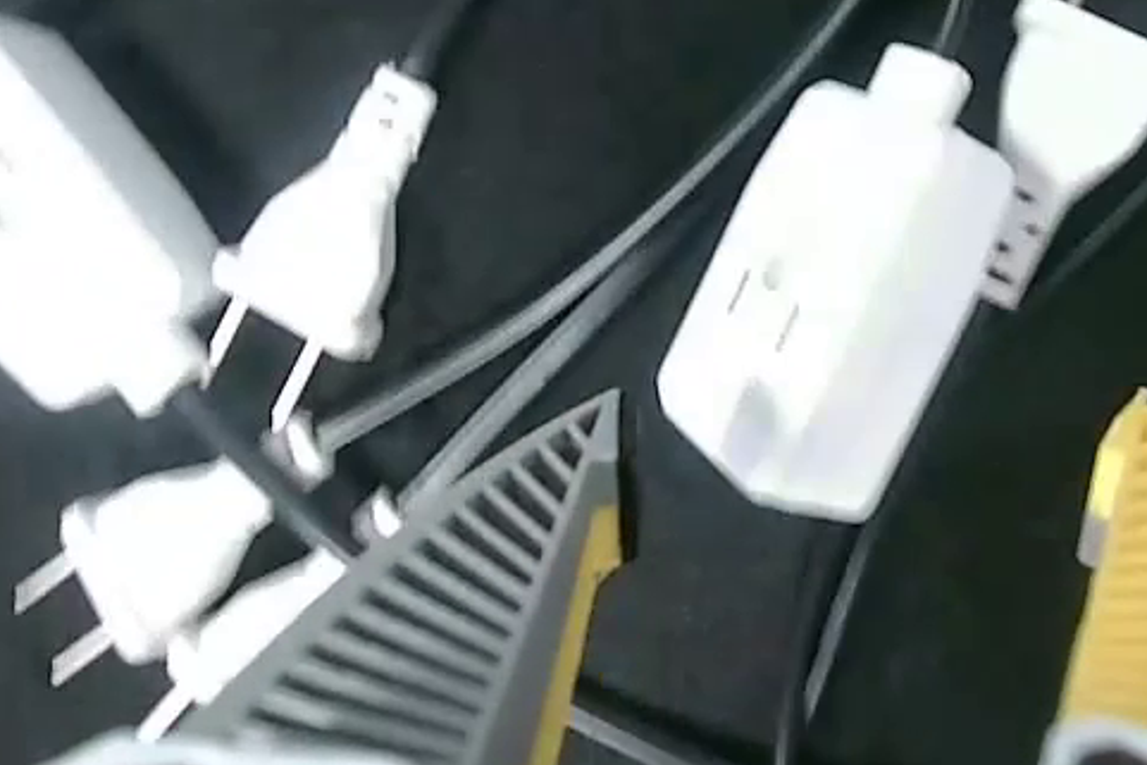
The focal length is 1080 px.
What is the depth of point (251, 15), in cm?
16.0
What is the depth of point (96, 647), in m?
0.172
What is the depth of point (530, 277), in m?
0.159
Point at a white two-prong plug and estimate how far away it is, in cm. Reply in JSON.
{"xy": [1090, 82], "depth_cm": 13.7}
